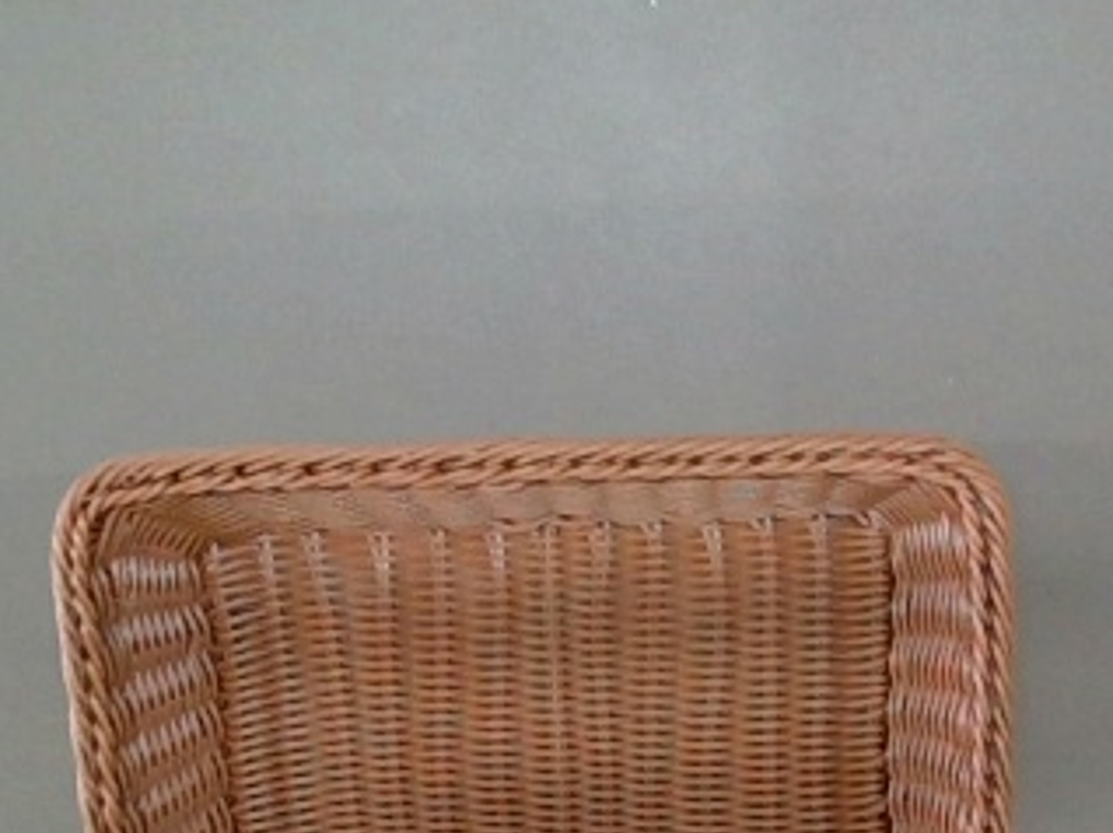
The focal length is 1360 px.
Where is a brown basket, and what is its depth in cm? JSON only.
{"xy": [498, 757], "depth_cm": 55.7}
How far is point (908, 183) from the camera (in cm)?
51.8
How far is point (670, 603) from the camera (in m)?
0.55
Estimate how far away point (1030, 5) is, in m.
0.51
